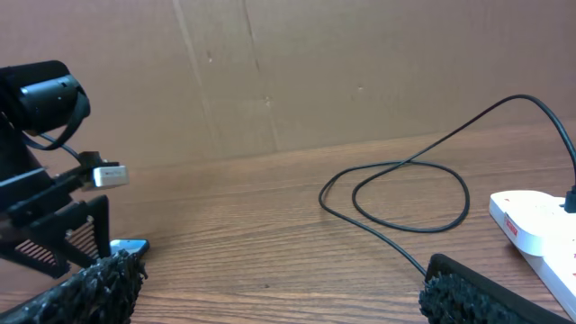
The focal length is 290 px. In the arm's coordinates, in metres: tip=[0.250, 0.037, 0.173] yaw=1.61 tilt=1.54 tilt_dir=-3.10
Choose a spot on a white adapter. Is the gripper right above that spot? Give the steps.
White adapter: pixel (535, 221)
Spot straight below the gripper: below the picture
Offset right in the picture ≈ 0.204 m
Offset up in the picture ≈ 0.144 m
Picture right, in the arm's axes = (cos(yaw), sin(yaw)) = (cos(1.61), sin(1.61)) = (-0.039, 0.999)
Picture up, in the arm's axes = (-sin(yaw), cos(yaw)) = (-0.999, -0.039)
Move = offset right × picture right + offset up × picture up = 0.204 × (-0.039, 0.999) + 0.144 × (-0.999, -0.039) = (-0.152, 0.198) m
New position = tip + move = (0.250, 0.037) + (-0.152, 0.198) = (0.098, 0.235) m
Length of the move = √((-0.152)² + 0.198²) = 0.250 m
Lined up (within 0.02 m)? 0.250 ≥ 0.02, so no
